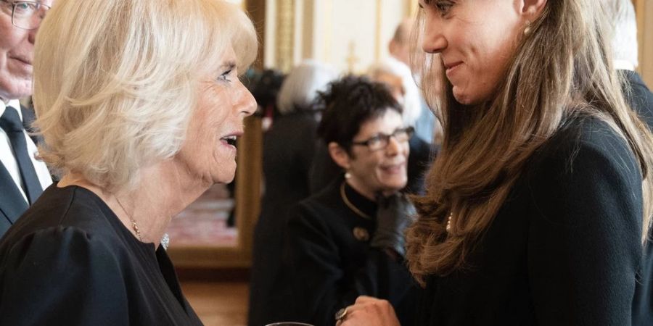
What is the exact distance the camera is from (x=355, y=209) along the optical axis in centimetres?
304

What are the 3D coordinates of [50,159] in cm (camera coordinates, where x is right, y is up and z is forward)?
(-52, 1, 159)

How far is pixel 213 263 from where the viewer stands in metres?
8.14

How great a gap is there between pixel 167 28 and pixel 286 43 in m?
6.09

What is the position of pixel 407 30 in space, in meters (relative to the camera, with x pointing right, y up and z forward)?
(0.51, 0.83, 5.29)

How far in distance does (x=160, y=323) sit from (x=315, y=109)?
3194 mm

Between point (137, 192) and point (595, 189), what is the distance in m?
0.84

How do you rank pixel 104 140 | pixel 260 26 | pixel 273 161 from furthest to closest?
pixel 260 26 > pixel 273 161 > pixel 104 140

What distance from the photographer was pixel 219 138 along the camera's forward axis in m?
1.72

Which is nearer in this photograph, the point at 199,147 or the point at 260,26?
the point at 199,147

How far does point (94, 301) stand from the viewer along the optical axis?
134cm

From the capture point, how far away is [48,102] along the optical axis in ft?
5.20

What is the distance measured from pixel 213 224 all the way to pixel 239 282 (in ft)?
2.37

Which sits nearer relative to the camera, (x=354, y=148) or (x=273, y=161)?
(x=354, y=148)

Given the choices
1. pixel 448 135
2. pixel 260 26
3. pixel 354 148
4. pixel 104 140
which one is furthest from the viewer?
pixel 260 26

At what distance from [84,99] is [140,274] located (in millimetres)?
335

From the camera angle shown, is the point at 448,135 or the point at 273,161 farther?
the point at 273,161

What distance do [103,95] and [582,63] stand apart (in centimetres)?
93

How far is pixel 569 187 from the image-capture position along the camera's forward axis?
59.3 inches

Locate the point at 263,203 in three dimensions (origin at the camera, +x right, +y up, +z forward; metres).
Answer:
(-0.36, -0.24, 4.86)

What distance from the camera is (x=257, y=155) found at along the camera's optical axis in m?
7.86

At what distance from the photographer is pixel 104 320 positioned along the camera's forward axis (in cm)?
136

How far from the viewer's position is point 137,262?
1.51m
